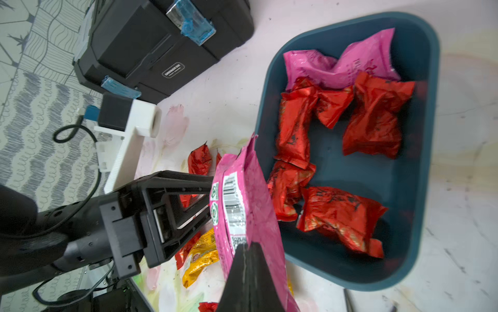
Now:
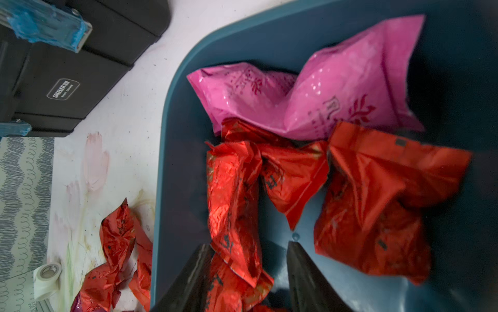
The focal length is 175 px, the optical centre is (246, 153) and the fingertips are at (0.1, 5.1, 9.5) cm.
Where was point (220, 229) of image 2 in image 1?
[287, 137]
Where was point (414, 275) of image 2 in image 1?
[392, 146]
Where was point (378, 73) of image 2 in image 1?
[378, 51]
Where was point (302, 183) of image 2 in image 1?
[338, 108]
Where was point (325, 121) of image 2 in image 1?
[354, 70]
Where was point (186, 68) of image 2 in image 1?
[284, 50]
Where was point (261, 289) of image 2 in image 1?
[308, 172]
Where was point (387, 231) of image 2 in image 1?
[380, 124]
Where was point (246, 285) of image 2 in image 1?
[299, 168]
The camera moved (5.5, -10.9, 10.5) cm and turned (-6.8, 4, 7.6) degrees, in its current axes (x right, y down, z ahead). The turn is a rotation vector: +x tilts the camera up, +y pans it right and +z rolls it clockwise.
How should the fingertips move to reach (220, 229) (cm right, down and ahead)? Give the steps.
Match in image 1: (287, 137)
Lens distortion: small
Corrected for the turn = (287, 137) rotated by (6.8, -4, -7.6) degrees = (271, 112)
Parallax in y = 112 - 229 = -117 px
Pixels from centre = 112 - 153 = -41 px
Depth = (focal length * move down - pixels from centre * move ahead) / parallax = (175 * (-10.9) - (-41) * 10.5) / (-117) = (-1907.5 - (-430.5)) / (-117) = -1477 / (-117) = 12.6 cm
Right of the camera ≈ -1.9 cm
Down from the camera ≈ 5.1 cm
From the fingertips = (right, down, depth) - fingertips = (-1.9, 5.1, 12.6) - (0.1, 5.1, 9.5) = (-2.0, 0.0, 3.1) cm
Is that point where the fingertips would close? no
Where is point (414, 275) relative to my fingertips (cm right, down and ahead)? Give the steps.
Match in image 1: (392, 146)
Lens distortion: small
Corrected for the turn = (392, 146) rotated by (6.8, -4, -7.6) degrees = (371, 108)
Parallax in y = 108 - 275 = -167 px
Pixels from centre = 108 - 153 = -45 px
Depth = (focal length * move down - pixels from centre * move ahead) / parallax = (175 * (-10.9) - (-45) * 10.5) / (-167) = (-1907.5 - (-472.5)) / (-167) = -1435 / (-167) = 8.6 cm
Right of the camera ≈ 8.3 cm
Down from the camera ≈ 5.7 cm
From the fingertips = (right, down, depth) - fingertips = (8.3, 5.7, 8.6) - (0.1, 5.1, 9.5) = (8.2, 0.6, -0.9) cm
Is that point where the fingertips would close? no
